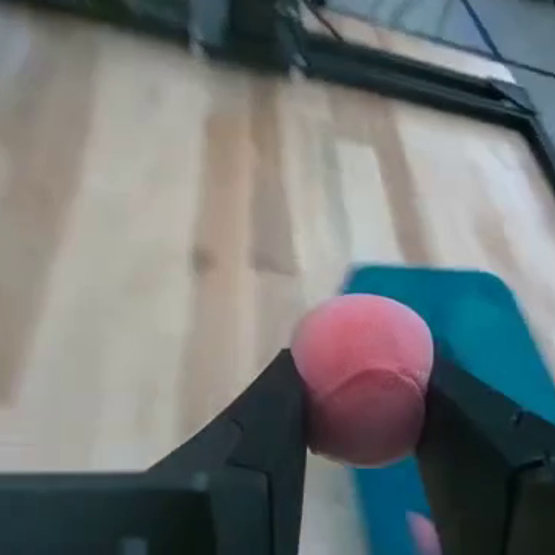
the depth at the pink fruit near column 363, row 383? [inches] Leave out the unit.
3.4
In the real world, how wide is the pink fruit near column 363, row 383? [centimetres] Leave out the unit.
2.3
